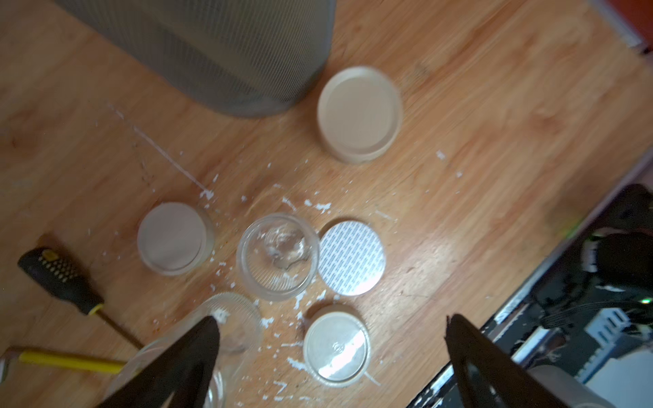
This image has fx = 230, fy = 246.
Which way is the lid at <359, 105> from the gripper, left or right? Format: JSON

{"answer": "right"}

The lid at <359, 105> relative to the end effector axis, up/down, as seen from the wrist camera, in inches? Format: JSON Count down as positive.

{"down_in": -2.5}

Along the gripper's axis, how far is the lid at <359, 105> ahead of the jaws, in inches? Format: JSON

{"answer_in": 6.5}

